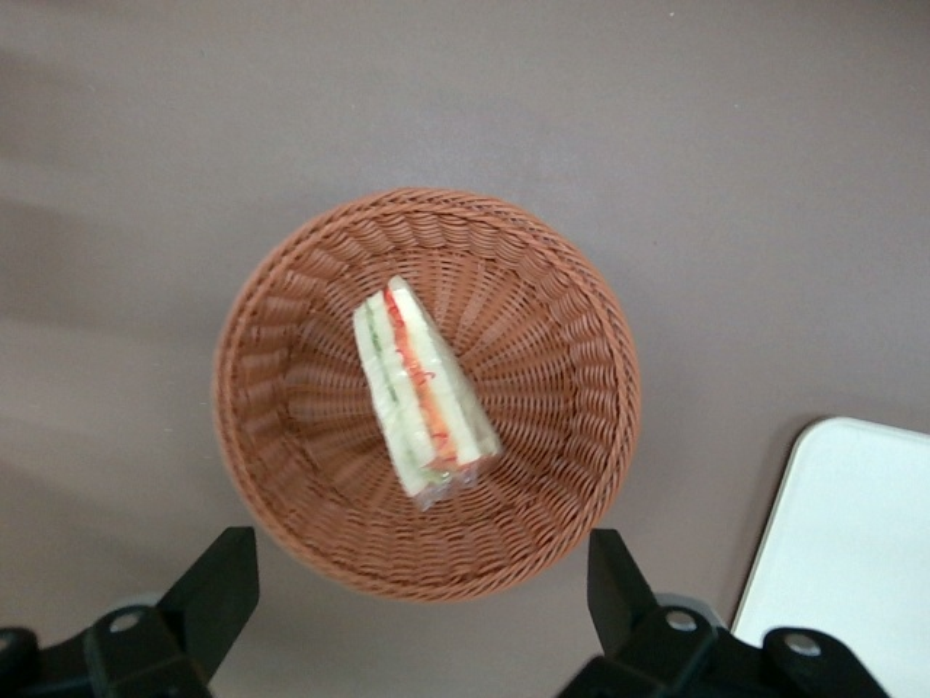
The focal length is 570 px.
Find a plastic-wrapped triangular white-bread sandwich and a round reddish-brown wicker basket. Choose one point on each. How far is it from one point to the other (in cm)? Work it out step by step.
Plastic-wrapped triangular white-bread sandwich: at (438, 429), depth ≈ 32.5 cm
Round reddish-brown wicker basket: at (531, 320), depth ≈ 42.0 cm
Gap across the image ≈ 9.4 cm
Depth gap = 42.0 - 32.5 = 9.5 cm
Total distance = sqrt(gap across the image^2 + depth gap^2) = sqrt(9.4^2 + 9.5^2) = 13.4 cm
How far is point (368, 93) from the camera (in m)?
0.403
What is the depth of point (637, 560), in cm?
47.0
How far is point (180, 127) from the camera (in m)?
0.404
